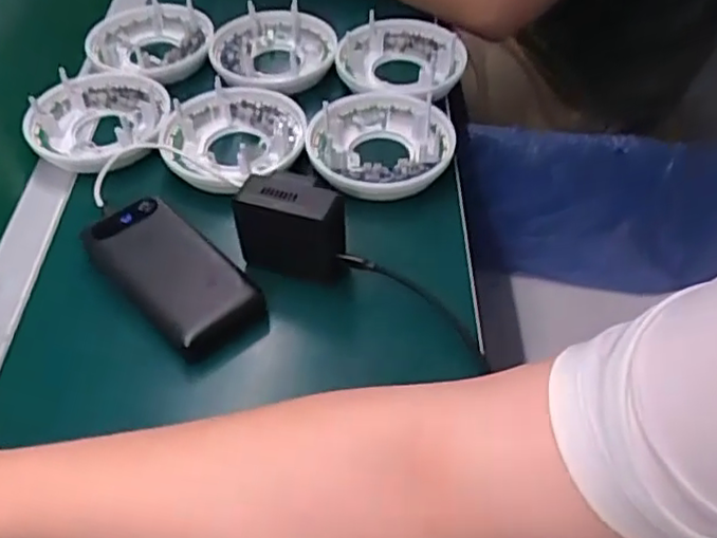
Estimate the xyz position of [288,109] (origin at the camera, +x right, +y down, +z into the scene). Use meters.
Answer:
(-0.066, -0.149, 0.645)

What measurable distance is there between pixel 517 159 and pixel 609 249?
0.687 ft

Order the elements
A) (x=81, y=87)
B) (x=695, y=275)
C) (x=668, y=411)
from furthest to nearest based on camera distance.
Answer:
(x=695, y=275)
(x=81, y=87)
(x=668, y=411)

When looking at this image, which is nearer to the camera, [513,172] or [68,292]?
[68,292]

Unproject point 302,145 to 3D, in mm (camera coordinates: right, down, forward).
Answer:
(-48, -107, 598)

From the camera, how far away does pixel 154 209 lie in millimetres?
553

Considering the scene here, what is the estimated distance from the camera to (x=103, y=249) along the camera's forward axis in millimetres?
528

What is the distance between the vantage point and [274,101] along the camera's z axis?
2.147ft

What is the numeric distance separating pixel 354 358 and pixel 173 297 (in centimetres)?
14.6

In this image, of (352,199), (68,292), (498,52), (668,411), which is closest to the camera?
(668,411)

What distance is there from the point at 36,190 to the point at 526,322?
0.899m

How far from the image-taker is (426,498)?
1.128 ft

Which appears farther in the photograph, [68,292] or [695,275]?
[695,275]

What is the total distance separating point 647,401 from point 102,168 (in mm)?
500

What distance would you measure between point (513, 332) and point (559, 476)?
97.9 centimetres

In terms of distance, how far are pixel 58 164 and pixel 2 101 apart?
0.675 meters

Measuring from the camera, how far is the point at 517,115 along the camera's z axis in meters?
0.907

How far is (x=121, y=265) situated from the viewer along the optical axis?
51.8 centimetres

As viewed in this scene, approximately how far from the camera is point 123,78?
0.682 metres

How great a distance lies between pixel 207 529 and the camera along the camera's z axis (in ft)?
1.196

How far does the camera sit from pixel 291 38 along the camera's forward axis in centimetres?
73.2

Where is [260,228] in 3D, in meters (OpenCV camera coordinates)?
(-0.073, -0.030, 0.514)

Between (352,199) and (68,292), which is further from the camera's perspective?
(352,199)
